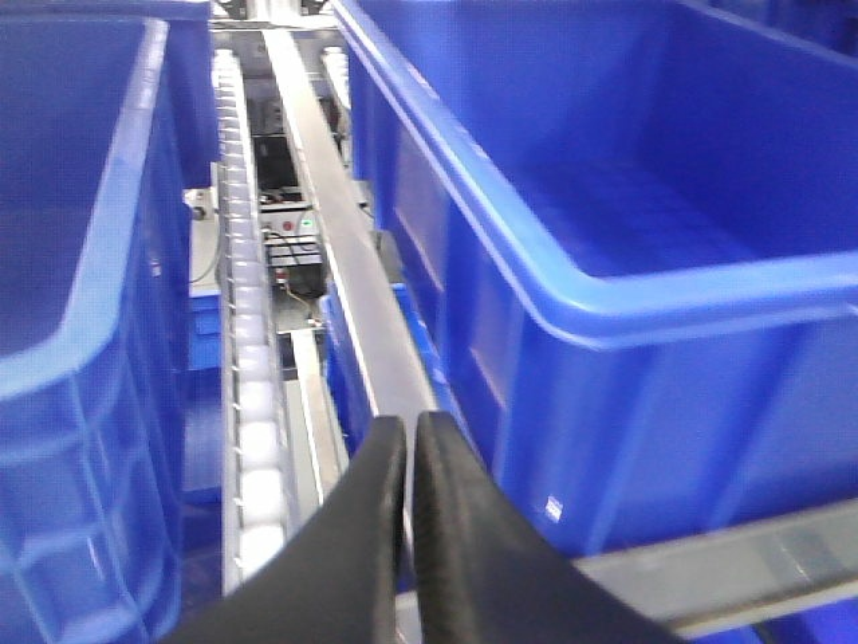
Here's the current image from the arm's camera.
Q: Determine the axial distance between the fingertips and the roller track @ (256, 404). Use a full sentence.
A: Along the tool axis, the roller track @ (256, 404) sits beyond the tool tip by 26.6 cm.
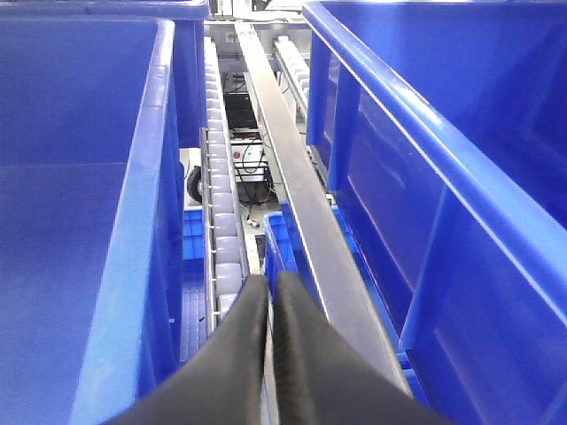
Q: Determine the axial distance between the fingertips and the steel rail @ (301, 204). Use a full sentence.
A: Along the tool axis, the steel rail @ (301, 204) sits beyond the tool tip by 23.7 cm.
